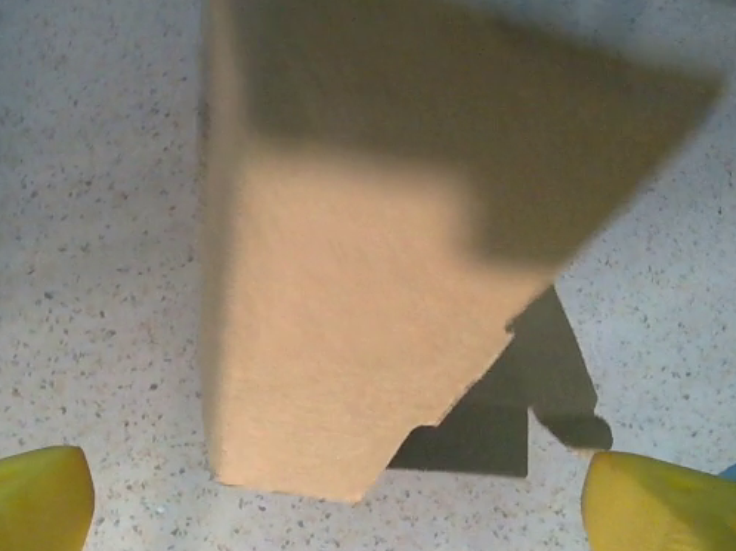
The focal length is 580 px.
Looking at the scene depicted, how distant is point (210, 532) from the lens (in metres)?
0.294

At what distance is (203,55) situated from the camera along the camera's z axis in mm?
350

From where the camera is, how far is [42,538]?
0.257ft

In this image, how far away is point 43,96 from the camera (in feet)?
1.039

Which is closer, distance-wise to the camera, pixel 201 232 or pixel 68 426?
pixel 68 426

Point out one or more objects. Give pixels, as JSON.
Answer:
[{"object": "box", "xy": [343, 316]}]

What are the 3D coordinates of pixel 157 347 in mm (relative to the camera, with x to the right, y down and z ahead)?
(-115, 39, 306)

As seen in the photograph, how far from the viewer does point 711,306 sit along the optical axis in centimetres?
42.0

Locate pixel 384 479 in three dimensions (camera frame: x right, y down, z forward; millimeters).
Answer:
(9, 116, 328)

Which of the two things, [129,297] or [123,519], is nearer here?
[123,519]

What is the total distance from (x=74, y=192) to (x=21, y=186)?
0.028m

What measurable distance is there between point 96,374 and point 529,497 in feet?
0.848

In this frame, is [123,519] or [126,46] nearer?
[123,519]

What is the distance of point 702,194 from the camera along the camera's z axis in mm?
441

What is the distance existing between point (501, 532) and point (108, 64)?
1.186ft

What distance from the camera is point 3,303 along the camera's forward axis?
0.288 metres

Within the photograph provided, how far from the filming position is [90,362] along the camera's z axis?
295 mm

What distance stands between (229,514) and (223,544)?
0.015 meters
